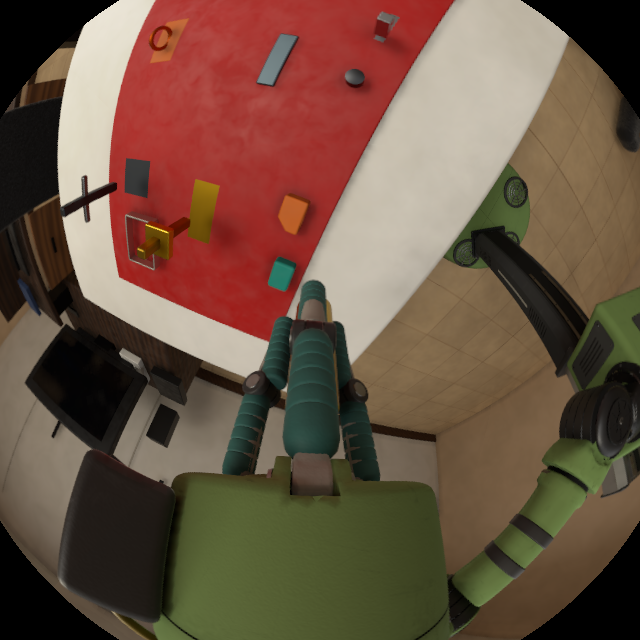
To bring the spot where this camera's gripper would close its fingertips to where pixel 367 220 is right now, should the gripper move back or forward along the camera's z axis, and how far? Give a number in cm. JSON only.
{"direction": "forward", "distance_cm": 21.7}

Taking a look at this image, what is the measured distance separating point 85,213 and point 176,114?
9.13 inches

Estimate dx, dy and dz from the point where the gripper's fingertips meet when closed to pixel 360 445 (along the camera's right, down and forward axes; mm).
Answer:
(23, 49, -46)

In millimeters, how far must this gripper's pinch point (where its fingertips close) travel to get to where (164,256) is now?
283

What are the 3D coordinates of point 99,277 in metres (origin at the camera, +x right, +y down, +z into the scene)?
(-0.750, -0.144, 0.505)

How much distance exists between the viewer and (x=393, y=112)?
0.721 feet

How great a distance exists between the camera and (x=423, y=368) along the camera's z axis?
67.64 inches

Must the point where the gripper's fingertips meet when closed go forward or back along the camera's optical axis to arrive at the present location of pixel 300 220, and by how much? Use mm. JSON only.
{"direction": "forward", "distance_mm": 203}

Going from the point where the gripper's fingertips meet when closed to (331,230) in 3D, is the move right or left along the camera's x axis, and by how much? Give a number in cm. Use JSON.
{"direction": "right", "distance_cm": 2.5}

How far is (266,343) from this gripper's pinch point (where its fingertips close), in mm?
486

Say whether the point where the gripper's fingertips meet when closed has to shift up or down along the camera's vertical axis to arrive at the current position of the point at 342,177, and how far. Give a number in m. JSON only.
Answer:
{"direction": "up", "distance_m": 0.220}

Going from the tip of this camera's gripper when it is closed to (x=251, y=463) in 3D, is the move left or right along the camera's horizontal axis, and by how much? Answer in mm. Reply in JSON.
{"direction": "left", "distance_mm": 22}

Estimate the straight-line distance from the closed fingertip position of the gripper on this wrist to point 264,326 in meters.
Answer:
0.427

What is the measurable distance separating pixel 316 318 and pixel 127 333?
1464 mm

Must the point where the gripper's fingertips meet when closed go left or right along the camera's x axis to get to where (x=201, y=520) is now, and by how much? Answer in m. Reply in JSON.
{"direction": "left", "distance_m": 0.016}

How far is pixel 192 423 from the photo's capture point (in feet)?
5.822

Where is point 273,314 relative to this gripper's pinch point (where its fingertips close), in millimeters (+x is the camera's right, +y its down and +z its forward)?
(-99, -16, 376)

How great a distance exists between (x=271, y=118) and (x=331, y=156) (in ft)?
0.369

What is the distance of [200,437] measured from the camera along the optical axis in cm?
172.3

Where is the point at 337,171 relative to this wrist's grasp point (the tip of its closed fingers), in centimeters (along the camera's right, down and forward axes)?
(3.2, -22.8, 16.1)
